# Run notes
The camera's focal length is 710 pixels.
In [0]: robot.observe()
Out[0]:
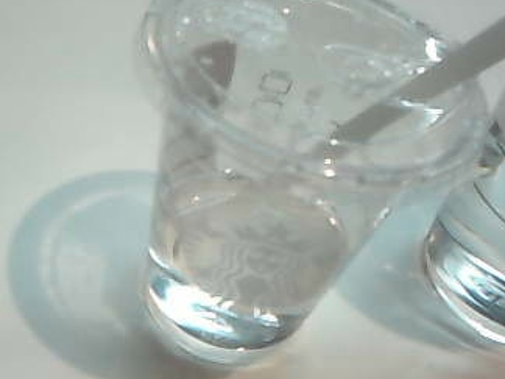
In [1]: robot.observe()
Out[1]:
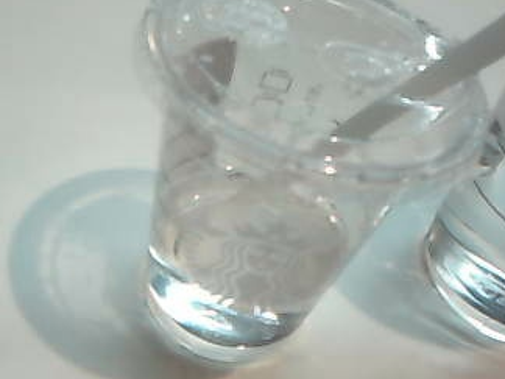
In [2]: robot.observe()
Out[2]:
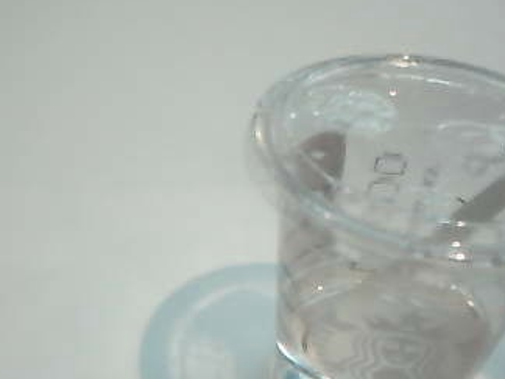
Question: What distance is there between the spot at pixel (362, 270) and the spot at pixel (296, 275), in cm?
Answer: 3

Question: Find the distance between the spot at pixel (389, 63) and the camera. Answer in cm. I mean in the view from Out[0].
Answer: 21

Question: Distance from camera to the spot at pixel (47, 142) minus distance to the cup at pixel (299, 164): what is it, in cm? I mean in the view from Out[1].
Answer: 13

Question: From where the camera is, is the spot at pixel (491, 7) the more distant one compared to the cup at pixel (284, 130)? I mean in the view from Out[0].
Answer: yes

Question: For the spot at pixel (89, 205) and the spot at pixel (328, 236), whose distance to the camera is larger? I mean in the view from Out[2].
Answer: spot at pixel (89, 205)

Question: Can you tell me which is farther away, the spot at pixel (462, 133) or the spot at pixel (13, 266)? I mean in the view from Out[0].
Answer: spot at pixel (13, 266)

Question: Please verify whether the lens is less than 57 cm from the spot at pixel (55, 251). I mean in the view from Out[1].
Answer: yes

